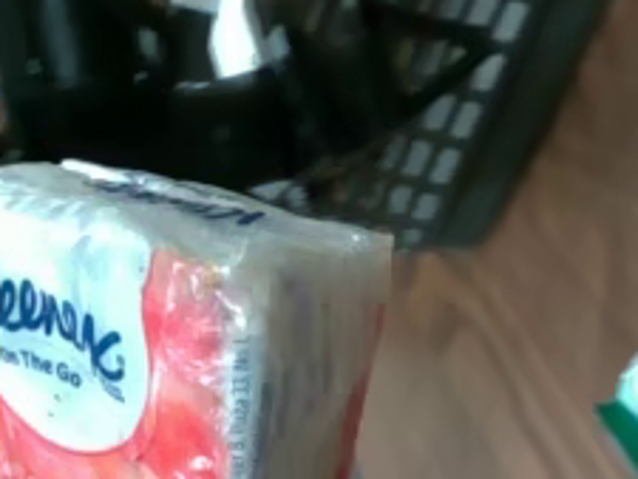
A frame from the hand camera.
**which is deeper point (163, 26) or point (32, 401)
Options: point (32, 401) | point (163, 26)**
point (163, 26)

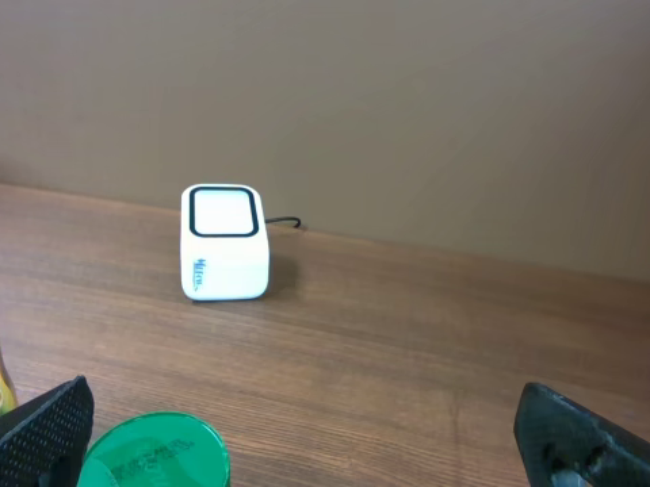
**which is deeper point (341, 181) or point (457, 371)
Options: point (341, 181) | point (457, 371)**
point (341, 181)

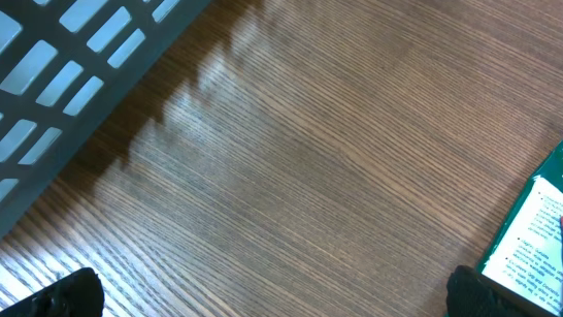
**which is deeper point (111, 54) or point (222, 147)
Options: point (222, 147) | point (111, 54)**
point (222, 147)

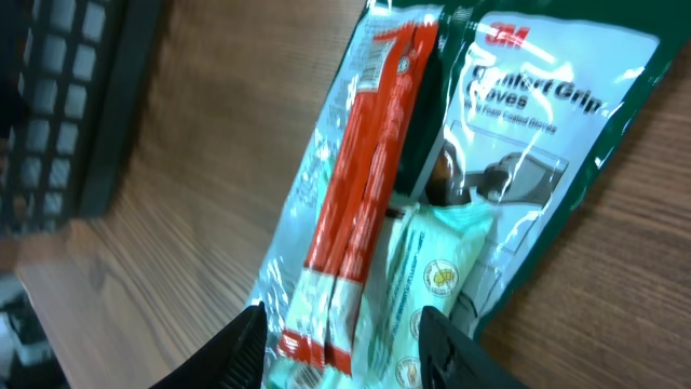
**which is deeper point (93, 141) or point (31, 350)
Options: point (31, 350) | point (93, 141)**
point (31, 350)

